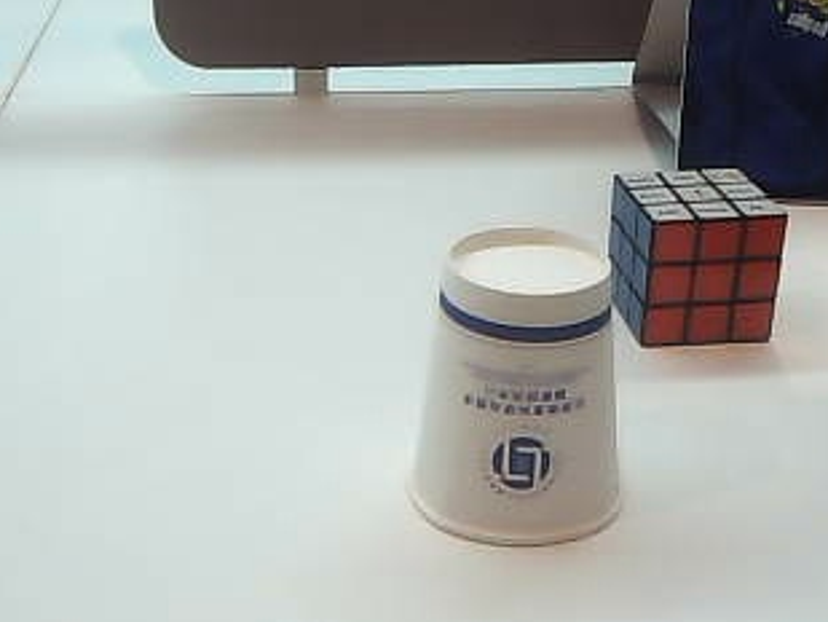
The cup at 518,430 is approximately 2.2 in in width.
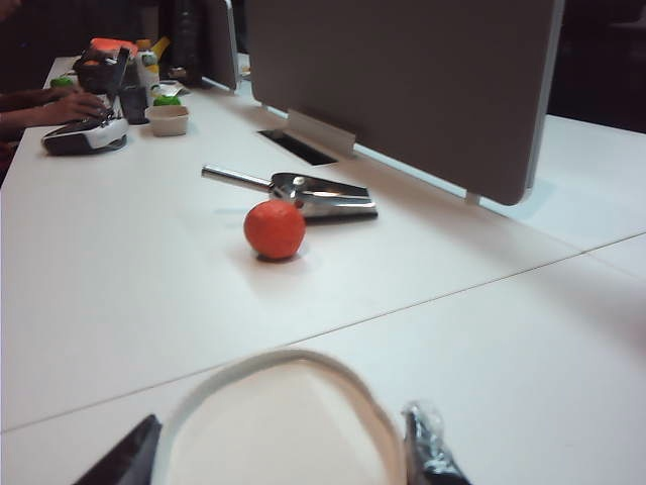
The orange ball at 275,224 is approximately 2.9 in in width.
